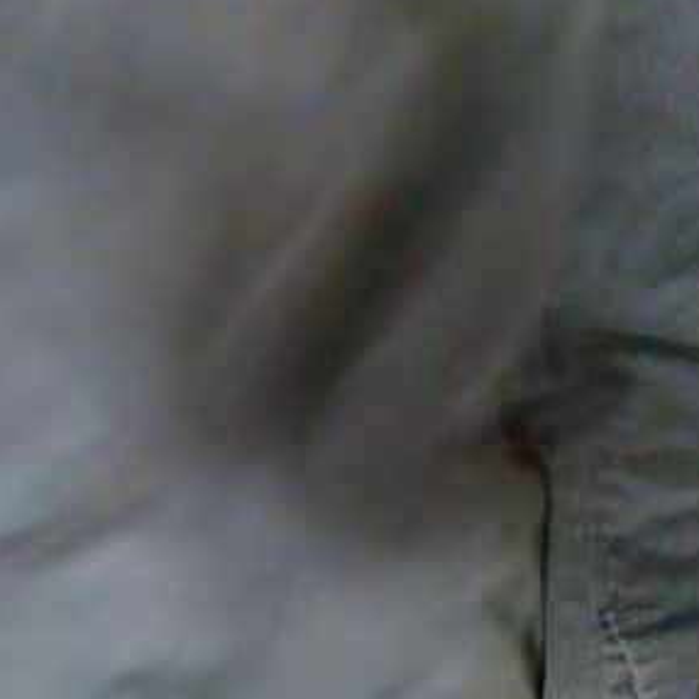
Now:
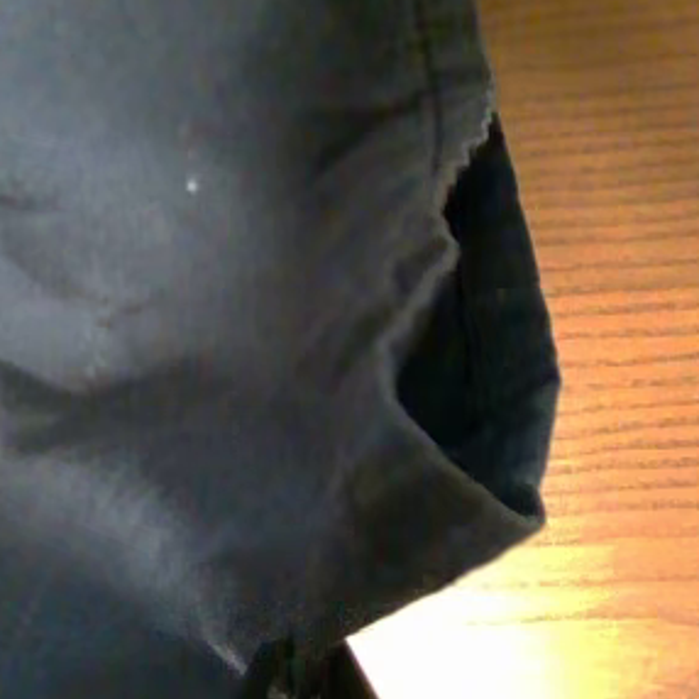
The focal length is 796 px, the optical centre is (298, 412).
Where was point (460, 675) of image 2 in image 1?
out of view
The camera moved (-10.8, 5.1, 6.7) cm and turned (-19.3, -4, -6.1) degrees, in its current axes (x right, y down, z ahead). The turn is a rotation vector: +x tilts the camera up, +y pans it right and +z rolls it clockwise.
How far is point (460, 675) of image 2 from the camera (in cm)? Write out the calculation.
In image 1: out of view, so can't triangulate
Depth by eye ≈ 19.9 cm
